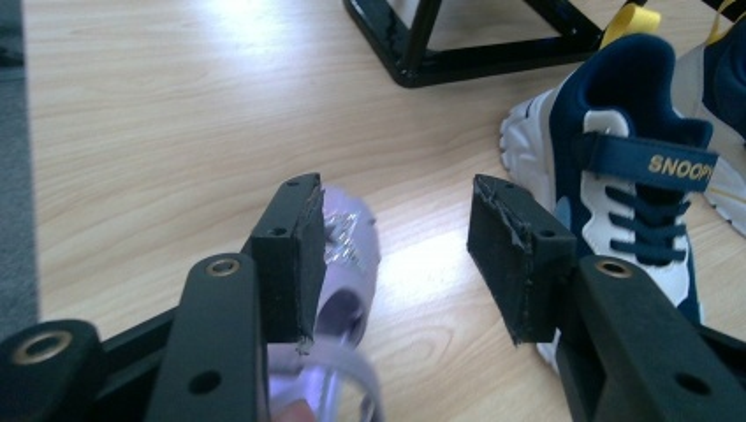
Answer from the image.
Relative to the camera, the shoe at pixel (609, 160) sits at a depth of 18.6 centimeters.
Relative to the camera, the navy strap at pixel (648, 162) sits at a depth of 18.1 centimeters.
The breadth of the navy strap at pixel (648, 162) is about 2.1 centimeters.
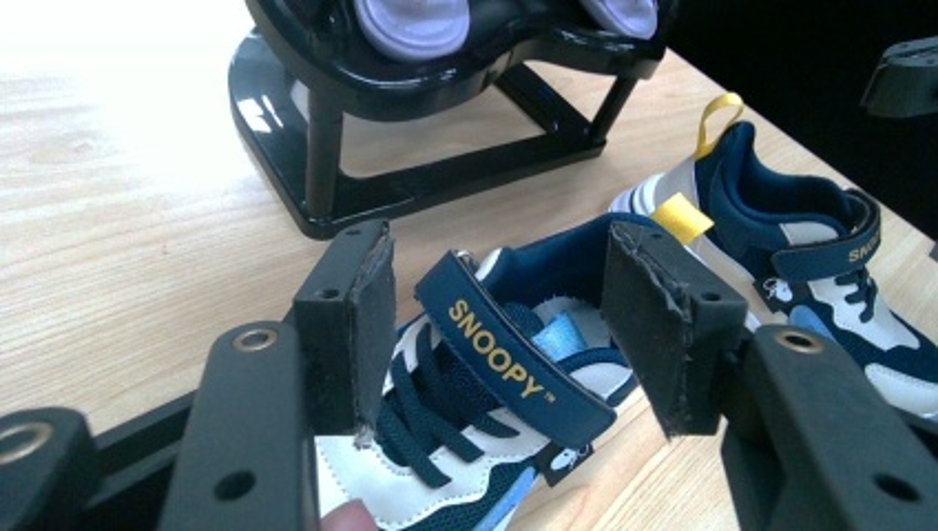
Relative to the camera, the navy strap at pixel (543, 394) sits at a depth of 15.4 centimeters.
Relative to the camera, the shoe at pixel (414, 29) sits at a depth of 21.3 centimeters.
